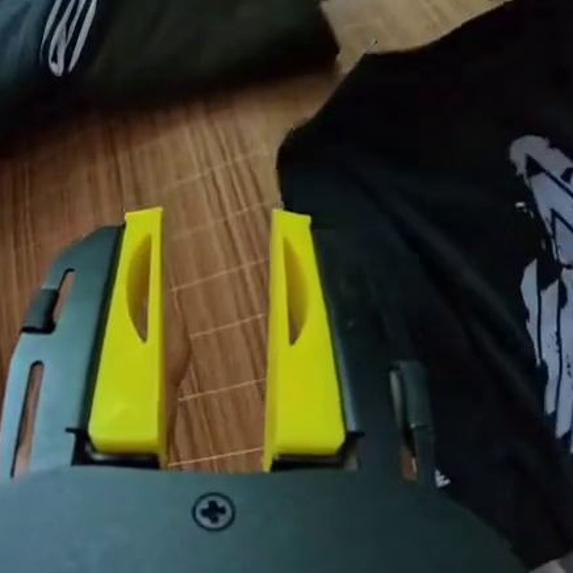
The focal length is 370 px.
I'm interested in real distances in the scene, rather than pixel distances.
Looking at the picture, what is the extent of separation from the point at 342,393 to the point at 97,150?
38.8 cm

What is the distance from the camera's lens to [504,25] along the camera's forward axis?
0.329m

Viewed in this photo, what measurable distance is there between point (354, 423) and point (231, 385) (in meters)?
0.258

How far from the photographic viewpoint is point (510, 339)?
29.7 cm

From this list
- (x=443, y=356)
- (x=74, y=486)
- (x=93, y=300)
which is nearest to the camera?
(x=74, y=486)

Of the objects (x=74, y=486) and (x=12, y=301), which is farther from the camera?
(x=12, y=301)

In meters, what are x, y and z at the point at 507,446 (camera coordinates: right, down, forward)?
(0.194, 0.142, 0.285)

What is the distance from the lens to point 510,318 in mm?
298

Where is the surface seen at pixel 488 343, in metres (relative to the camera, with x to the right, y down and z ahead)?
(0.171, 0.052, 0.297)

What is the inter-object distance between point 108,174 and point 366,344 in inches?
14.08

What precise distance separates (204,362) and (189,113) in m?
0.251

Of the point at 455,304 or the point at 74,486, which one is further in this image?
the point at 455,304

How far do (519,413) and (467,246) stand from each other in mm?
152

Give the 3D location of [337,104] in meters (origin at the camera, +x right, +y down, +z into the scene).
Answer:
(0.051, -0.164, 0.316)

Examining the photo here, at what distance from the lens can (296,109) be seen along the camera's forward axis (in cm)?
34.6

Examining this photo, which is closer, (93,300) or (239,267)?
(93,300)

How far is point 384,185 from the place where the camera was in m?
0.314

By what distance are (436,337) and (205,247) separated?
21.5cm

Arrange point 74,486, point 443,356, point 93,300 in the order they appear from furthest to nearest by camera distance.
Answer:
point 443,356 > point 93,300 > point 74,486

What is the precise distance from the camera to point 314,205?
1.003 ft

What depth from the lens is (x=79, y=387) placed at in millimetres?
67

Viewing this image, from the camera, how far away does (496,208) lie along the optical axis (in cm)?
31.2

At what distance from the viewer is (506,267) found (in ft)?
1.003
